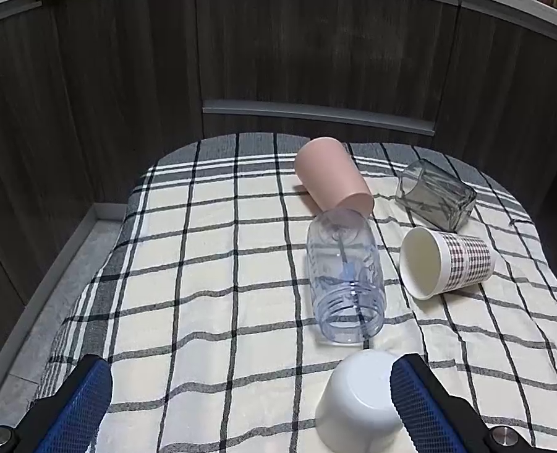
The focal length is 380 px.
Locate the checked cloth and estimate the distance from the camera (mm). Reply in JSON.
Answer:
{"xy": [219, 330], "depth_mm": 331}

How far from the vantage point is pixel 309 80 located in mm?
853

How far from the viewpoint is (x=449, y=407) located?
0.08 m

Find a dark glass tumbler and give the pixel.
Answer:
[435, 195]

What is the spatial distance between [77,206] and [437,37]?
1.08 m

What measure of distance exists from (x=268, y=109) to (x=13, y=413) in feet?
3.17

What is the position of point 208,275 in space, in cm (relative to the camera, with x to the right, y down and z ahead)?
(-7.3, 5.0, 38.5)

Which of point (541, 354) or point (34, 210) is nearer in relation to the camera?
point (541, 354)

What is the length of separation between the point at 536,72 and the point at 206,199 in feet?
2.86

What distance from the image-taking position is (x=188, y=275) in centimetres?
38.3

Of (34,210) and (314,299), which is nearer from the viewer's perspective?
(314,299)

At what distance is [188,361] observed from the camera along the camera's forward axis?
300mm

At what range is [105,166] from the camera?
41.00 inches

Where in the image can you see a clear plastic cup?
(344,281)

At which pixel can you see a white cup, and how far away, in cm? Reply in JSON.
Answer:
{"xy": [358, 411], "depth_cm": 21.6}

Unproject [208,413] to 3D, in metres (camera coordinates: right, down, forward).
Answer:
(-0.053, 0.145, 0.265)

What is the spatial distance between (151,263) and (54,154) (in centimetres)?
70.5

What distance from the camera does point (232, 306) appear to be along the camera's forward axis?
355mm

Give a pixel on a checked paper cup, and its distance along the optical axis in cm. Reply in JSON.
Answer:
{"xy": [444, 262], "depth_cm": 33.6}

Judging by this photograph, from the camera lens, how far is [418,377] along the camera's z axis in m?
0.10

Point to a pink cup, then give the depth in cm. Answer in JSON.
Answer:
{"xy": [333, 185], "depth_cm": 43.7}

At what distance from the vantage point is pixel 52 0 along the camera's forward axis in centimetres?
71.4

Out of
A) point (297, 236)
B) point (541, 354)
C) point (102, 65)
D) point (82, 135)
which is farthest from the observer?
point (82, 135)
